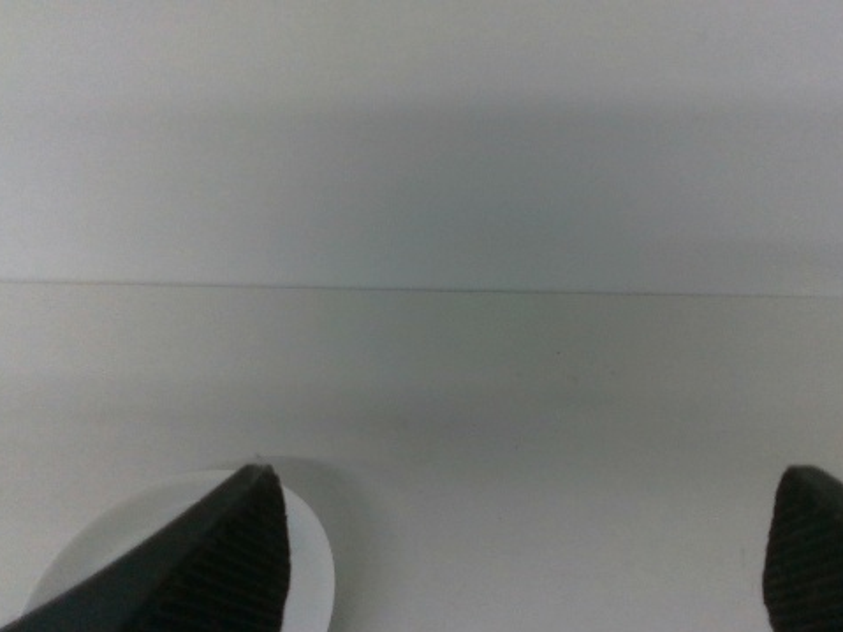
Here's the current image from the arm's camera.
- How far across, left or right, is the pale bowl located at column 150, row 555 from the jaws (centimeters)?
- About 4.3 cm left, I think.
